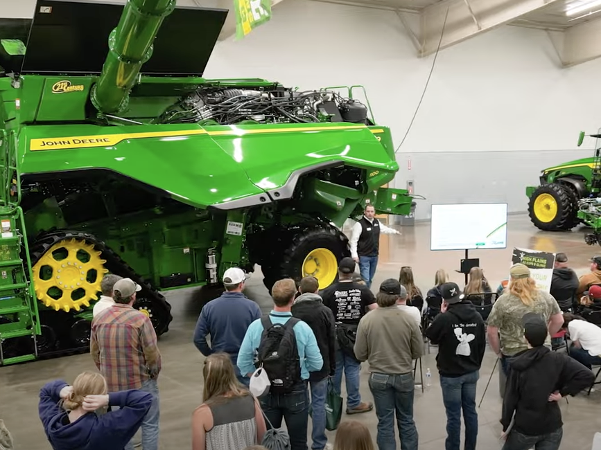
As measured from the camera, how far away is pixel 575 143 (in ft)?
80.1

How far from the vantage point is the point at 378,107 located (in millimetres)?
19833

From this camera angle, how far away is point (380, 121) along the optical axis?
65.5 feet

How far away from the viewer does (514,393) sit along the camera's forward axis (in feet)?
13.9

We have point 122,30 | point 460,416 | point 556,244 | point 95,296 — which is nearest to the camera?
point 460,416

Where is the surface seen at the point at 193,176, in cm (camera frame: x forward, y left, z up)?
(830, 129, 58)

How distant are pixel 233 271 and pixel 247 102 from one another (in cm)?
496

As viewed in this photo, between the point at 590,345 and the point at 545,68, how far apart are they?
19200mm

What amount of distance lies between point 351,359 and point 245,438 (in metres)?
2.37

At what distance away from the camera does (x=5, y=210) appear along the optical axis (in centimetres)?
728

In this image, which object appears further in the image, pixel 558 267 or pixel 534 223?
pixel 534 223

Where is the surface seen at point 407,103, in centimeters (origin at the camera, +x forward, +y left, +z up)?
(2041, -317, 361)

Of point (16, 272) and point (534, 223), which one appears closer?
point (16, 272)

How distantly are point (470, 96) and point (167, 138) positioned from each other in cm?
1534

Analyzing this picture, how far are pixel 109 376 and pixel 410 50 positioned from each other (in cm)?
1746

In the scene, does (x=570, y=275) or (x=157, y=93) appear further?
(x=157, y=93)

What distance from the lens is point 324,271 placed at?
9.84 m

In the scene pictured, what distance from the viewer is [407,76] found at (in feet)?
66.6

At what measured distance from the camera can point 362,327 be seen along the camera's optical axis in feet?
16.4

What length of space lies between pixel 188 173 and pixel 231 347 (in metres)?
3.65

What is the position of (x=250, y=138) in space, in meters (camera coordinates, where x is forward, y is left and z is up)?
(9.02, 0.65, 1.12)

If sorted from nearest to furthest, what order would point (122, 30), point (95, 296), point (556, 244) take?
point (122, 30) → point (95, 296) → point (556, 244)

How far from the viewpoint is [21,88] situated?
777cm
